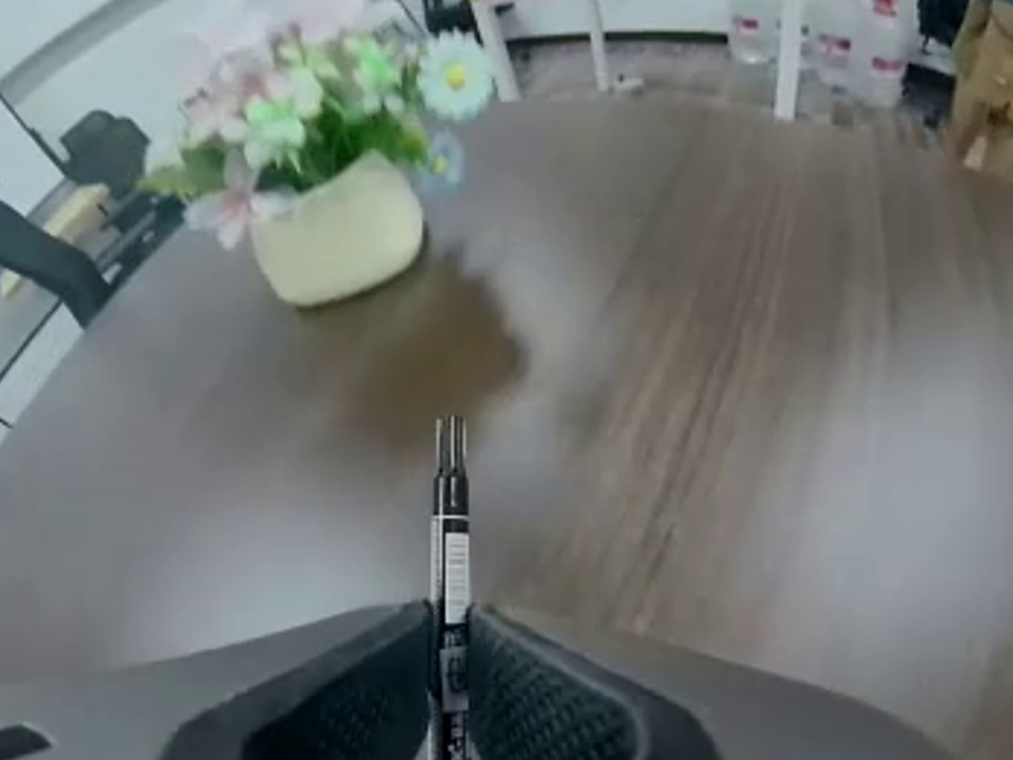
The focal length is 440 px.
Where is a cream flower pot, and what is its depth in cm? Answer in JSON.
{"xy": [333, 231], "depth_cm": 27.1}
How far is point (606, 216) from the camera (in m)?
0.276
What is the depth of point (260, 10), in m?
0.170
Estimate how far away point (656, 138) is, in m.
0.311
